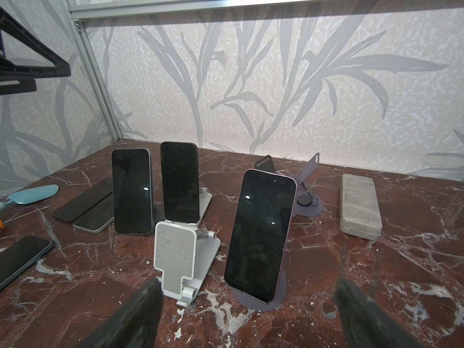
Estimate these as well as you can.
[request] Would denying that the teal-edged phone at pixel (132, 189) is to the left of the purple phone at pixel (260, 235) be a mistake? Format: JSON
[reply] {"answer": "yes"}
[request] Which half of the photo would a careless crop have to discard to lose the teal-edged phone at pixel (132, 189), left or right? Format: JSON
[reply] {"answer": "left"}
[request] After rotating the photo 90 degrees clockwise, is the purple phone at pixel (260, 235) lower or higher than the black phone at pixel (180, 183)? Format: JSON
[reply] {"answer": "lower"}
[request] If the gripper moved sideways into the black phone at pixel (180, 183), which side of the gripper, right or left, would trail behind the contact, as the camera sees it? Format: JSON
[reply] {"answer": "right"}
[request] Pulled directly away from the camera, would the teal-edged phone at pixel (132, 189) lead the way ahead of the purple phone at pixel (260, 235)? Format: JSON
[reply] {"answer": "yes"}
